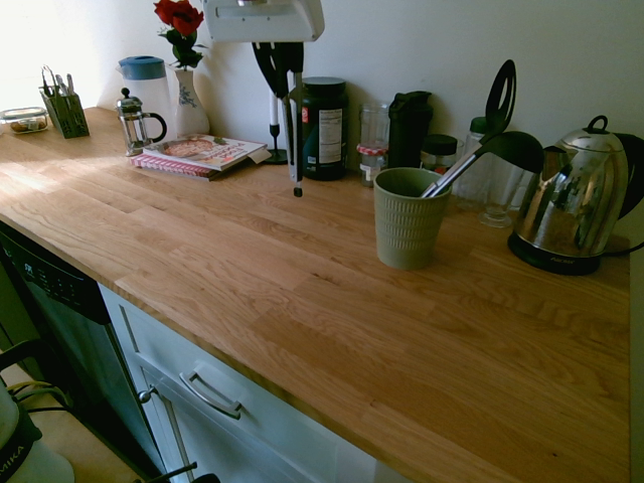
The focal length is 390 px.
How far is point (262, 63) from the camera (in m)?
0.675
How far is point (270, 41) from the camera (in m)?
0.644
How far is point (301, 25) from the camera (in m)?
0.595
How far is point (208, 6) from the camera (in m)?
0.632
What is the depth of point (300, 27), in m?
0.598
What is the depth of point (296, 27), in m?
0.601
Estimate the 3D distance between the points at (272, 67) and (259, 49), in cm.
3.4
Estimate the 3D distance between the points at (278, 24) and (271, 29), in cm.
1.6
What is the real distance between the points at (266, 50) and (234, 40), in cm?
5.5
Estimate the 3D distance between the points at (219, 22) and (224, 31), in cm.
1.5
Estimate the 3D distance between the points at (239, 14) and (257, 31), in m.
0.036
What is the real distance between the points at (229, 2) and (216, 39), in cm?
7.2
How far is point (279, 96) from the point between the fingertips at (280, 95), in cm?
1.3
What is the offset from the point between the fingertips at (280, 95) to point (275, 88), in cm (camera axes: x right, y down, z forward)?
-0.7, -0.6, -1.8
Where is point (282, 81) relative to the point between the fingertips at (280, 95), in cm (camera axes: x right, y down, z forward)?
0.6, -1.5, -2.5
